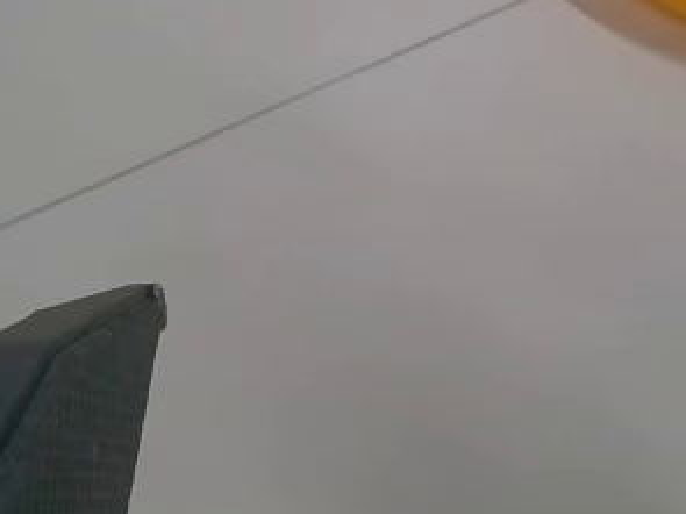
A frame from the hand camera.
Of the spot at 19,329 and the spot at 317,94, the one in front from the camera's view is the spot at 19,329.
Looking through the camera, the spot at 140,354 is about 9.5 cm away.
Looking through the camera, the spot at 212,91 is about 29.7 cm away.
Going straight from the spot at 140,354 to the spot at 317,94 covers 21.2 cm.
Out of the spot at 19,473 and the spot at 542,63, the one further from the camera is the spot at 542,63.
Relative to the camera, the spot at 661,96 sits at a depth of 29.9 cm.
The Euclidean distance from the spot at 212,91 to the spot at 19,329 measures 22.2 cm.
